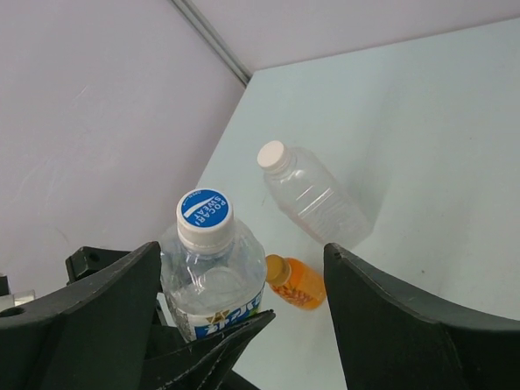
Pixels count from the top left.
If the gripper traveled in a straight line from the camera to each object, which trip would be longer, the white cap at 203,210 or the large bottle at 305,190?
The large bottle.
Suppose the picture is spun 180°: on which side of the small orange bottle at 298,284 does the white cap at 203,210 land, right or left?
Right.
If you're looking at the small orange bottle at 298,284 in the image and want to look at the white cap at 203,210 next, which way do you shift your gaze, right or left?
Left.
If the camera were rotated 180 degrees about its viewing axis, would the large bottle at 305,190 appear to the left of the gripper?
Yes.
